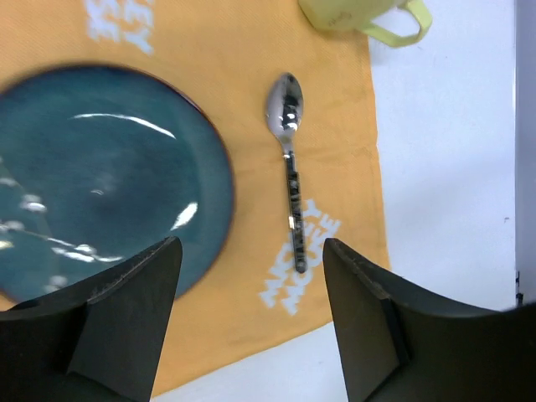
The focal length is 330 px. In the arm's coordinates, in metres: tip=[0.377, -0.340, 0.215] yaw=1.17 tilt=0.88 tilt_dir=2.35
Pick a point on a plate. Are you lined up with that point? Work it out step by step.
Plate: at (114, 165)
Going straight down, the gripper lands at: (182, 209)
Error right in the picture ≈ -0.057 m
Error up in the picture ≈ 0.041 m
Picture right, in the arm's axes = (cos(yaw), sin(yaw)) = (cos(1.17), sin(1.17)) = (0.390, 0.921)
Picture up, in the arm's axes = (-sin(yaw), cos(yaw)) = (-0.921, 0.390)
Move = error right * picture right + error up * picture up = -0.057 * (0.390, 0.921) + 0.041 * (-0.921, 0.390) = (-0.060, -0.037) m
New position = tip + move = (0.377, -0.340) + (-0.060, -0.037) = (0.317, -0.377) m
Distance to move = sqrt((-0.060)^2 + (-0.037)^2) = 0.070 m
Lined up (within 0.02 m)? 0.070 >= 0.02, so no
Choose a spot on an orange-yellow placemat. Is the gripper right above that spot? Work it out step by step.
Orange-yellow placemat: at (222, 50)
Going straight down, the gripper lands at: (182, 209)
Error right in the picture ≈ 0.040 m
Error up in the picture ≈ 0.152 m
Picture right, in the arm's axes = (cos(yaw), sin(yaw)) = (cos(1.17), sin(1.17)) = (0.390, 0.921)
Picture up, in the arm's axes = (-sin(yaw), cos(yaw)) = (-0.921, 0.390)
Move = error right * picture right + error up * picture up = 0.040 * (0.390, 0.921) + 0.152 * (-0.921, 0.390) = (-0.124, 0.096) m
New position = tip + move = (0.377, -0.340) + (-0.124, 0.096) = (0.253, -0.244) m
Distance to move = sqrt((-0.124)^2 + 0.096^2) = 0.157 m
Lined up (within 0.02 m)? 0.157 >= 0.02, so no
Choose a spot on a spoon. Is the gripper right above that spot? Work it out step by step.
Spoon: at (286, 98)
Going straight down, the gripper lands at: (182, 209)
Error right in the picture ≈ 0.096 m
Error up in the picture ≈ 0.107 m
Picture right, in the arm's axes = (cos(yaw), sin(yaw)) = (cos(1.17), sin(1.17)) = (0.390, 0.921)
Picture up, in the arm's axes = (-sin(yaw), cos(yaw)) = (-0.921, 0.390)
Move = error right * picture right + error up * picture up = 0.096 * (0.390, 0.921) + 0.107 * (-0.921, 0.390) = (-0.061, 0.130) m
New position = tip + move = (0.377, -0.340) + (-0.061, 0.130) = (0.316, -0.210) m
Distance to move = sqrt((-0.061)^2 + 0.130^2) = 0.144 m
Lined up (within 0.02 m)? 0.144 >= 0.02, so no
